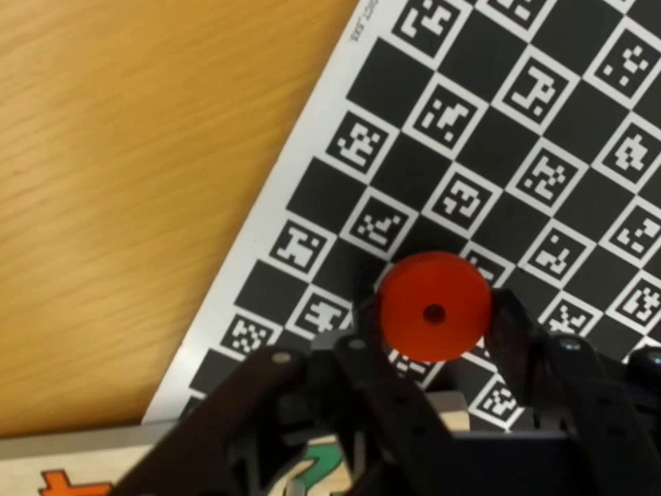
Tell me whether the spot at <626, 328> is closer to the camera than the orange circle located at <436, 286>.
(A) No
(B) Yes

A

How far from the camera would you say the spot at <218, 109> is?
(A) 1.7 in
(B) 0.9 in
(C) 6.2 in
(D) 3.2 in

C

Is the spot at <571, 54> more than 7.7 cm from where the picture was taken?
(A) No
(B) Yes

B

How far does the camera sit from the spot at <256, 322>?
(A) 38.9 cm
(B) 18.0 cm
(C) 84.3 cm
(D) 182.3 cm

B

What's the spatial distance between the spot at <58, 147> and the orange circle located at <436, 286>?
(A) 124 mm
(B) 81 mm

A

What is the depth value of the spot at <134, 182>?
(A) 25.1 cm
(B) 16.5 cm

B

